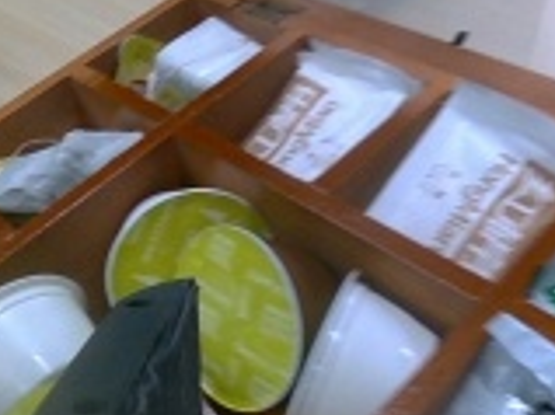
Q1. Range to the yellow-green foil lid at pixel (228, 298) (millimeters)?
A1. 213 millimetres

Q2. Roughly how far is the yellow-green foil lid at pixel (228, 298) from the wooden box at pixel (319, 228) in the actual scene (millimeters)?
A2. 32 millimetres

Q3. The surface at (420, 249) or the surface at (127, 176), farther from camera?
A3. The surface at (127, 176)

